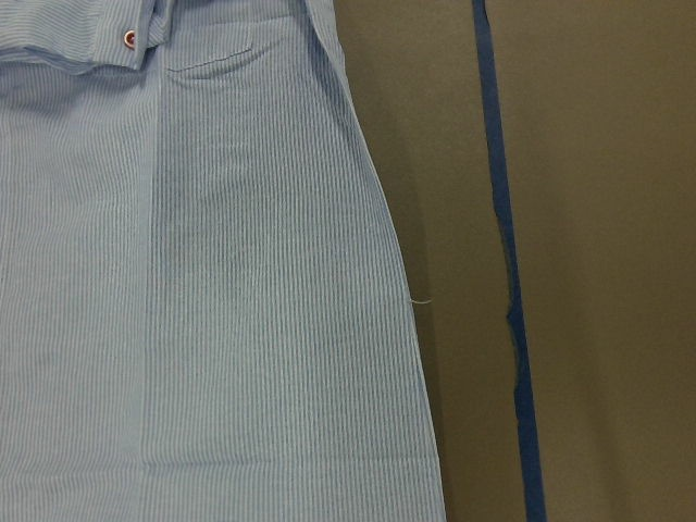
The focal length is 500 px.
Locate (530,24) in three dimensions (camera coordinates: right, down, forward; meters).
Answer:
(0.114, -0.148, 0.316)

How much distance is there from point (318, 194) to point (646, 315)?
0.196m

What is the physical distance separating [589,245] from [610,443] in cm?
10.7

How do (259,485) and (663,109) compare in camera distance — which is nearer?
(259,485)

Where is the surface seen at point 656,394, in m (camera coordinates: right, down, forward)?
(0.163, 0.072, 0.266)

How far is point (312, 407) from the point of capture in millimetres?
276

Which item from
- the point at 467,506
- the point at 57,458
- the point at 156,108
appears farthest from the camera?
the point at 156,108

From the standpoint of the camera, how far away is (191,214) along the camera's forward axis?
0.307 meters

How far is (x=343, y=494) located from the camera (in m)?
0.263

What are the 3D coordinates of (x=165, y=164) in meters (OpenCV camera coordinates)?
(-0.114, -0.059, 0.312)

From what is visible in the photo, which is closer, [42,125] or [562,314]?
[562,314]

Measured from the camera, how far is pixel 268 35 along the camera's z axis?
0.327 m

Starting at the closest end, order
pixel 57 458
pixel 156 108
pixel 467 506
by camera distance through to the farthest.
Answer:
pixel 467 506 → pixel 57 458 → pixel 156 108

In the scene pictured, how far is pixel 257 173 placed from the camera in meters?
0.308

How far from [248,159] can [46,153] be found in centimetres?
13.5

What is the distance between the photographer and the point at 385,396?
10.74 inches

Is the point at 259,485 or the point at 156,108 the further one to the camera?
the point at 156,108

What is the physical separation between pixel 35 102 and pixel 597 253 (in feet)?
1.204

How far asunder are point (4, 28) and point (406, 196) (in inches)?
10.36

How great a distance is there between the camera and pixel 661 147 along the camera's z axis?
0.293m

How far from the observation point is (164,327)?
0.293 metres

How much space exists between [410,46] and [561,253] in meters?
0.160

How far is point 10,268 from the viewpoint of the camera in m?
0.311
